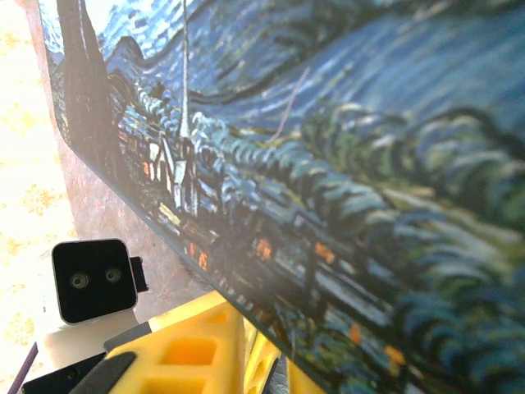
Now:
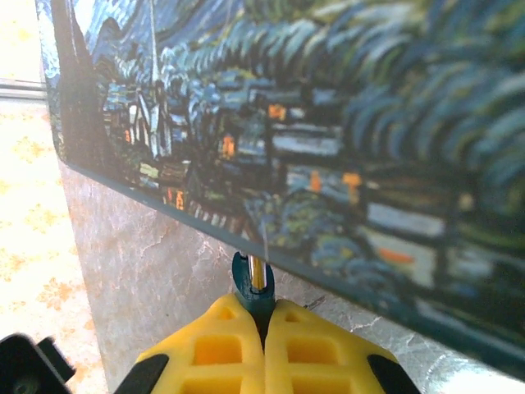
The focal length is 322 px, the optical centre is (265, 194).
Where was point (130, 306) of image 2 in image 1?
[116, 228]
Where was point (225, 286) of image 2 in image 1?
hidden
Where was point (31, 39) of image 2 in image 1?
out of view
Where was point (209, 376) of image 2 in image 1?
moved
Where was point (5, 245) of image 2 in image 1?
out of view
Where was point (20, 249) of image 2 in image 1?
out of view
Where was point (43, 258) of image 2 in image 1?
[24, 162]
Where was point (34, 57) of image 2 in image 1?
out of view
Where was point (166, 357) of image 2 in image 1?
on the gripper
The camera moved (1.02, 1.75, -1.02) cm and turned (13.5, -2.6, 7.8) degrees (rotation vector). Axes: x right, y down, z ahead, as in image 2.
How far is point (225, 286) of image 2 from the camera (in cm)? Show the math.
Same point in image 1: hidden, so can't triangulate
Estimated depth ~ 19.4 cm
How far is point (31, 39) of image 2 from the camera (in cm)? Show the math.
Same point in image 1: out of view, so can't triangulate
Estimated depth ~ 53.8 cm
